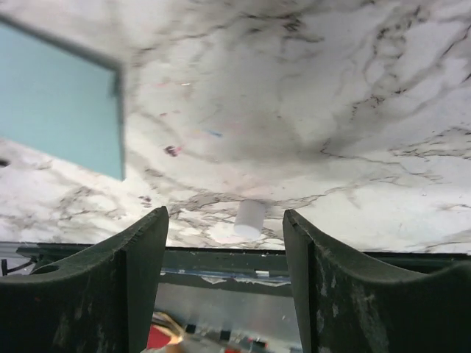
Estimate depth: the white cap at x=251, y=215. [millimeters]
197 mm
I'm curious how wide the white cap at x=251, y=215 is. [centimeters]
2 cm
